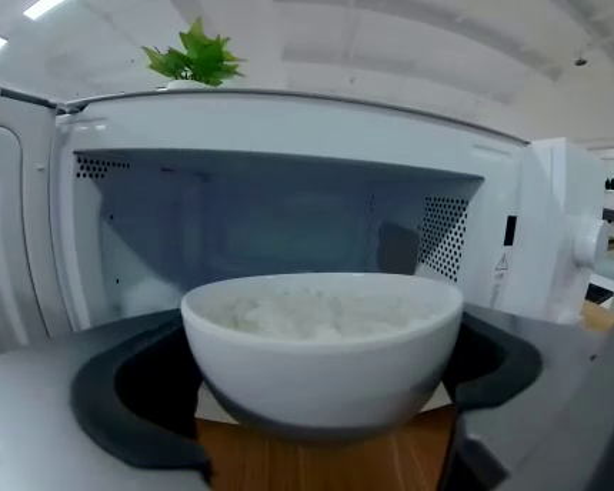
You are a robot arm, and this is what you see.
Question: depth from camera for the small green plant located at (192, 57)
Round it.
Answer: Approximately 14cm.

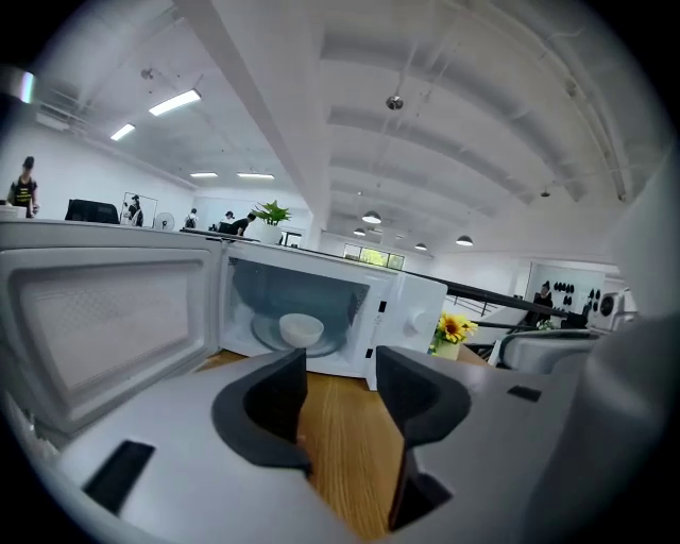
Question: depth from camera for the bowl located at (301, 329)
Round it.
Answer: Approximately 34cm.

